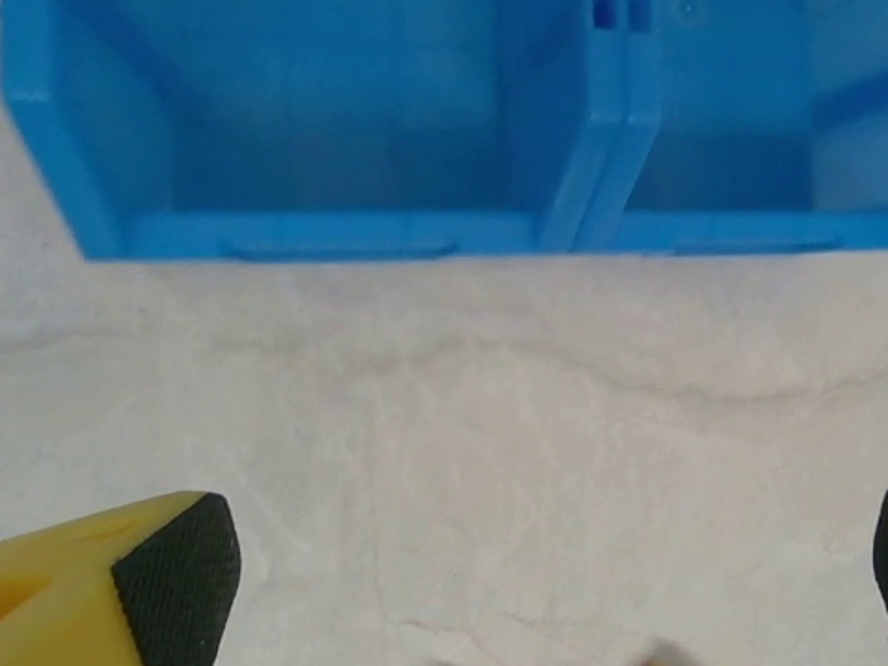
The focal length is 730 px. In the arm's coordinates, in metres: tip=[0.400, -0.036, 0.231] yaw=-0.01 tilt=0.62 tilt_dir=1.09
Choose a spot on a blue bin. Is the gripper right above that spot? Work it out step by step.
Blue bin: at (309, 30)
Going straight down, the gripper lands at: (391, 384)
Error right in the image ≈ -0.033 m
Error up in the image ≈ 0.141 m
Image right, in the arm's axes = (cos(yaw), sin(yaw)) = (cos(-0.01), sin(-0.01)) = (1.000, -0.010)
Image up, in the arm's axes = (-sin(yaw), cos(yaw)) = (0.010, 1.000)
Move = error right × image right + error up × image up = -0.033 × (1.000, -0.010) + 0.141 × (0.010, 1.000) = (-0.032, 0.141) m
Goal = tip + move = (0.400, -0.036) + (-0.032, 0.141) = (0.368, 0.105) m
Length of the move = √((-0.032)² + 0.141²) = 0.145 m
Lined up (within 0.02 m)? 0.145 ≥ 0.02, so no
